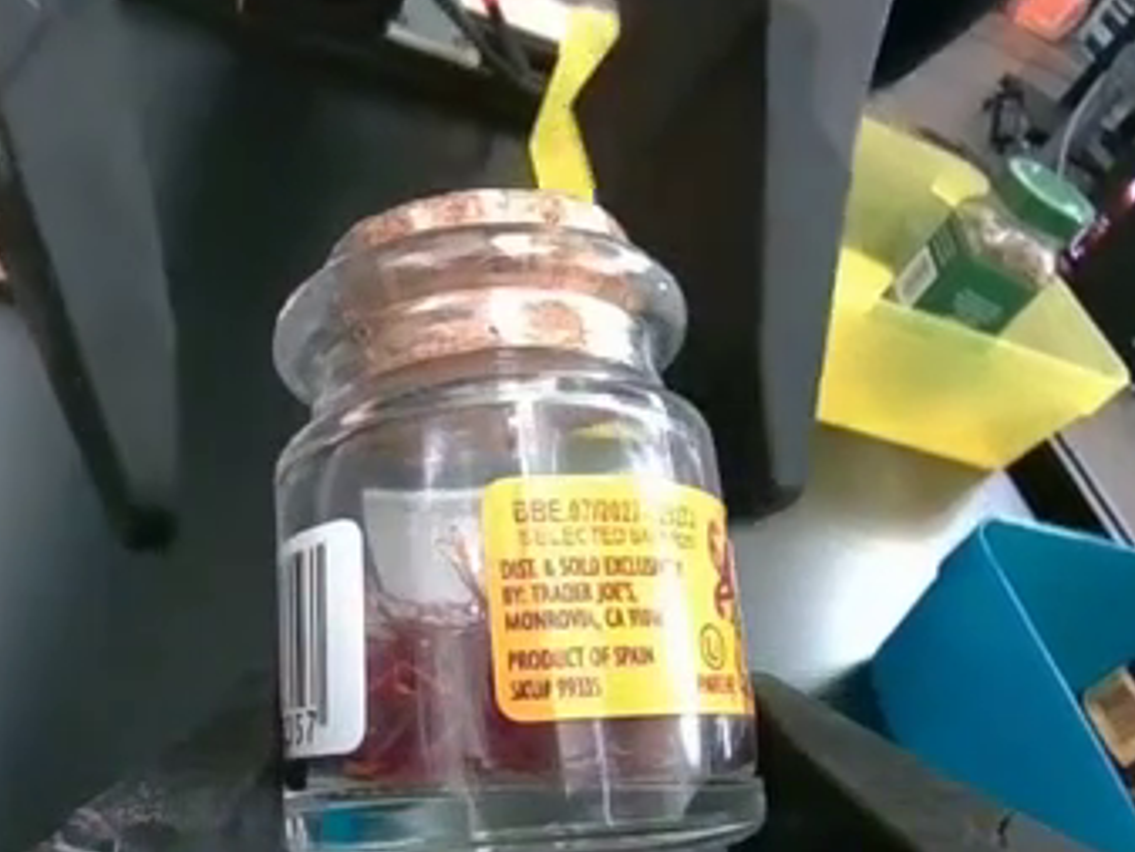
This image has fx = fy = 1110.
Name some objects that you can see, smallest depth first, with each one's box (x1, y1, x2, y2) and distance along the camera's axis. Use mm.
- yellow plastic bin: [818, 121, 1128, 468], 466 mm
- green spice jar: [889, 158, 1095, 333], 478 mm

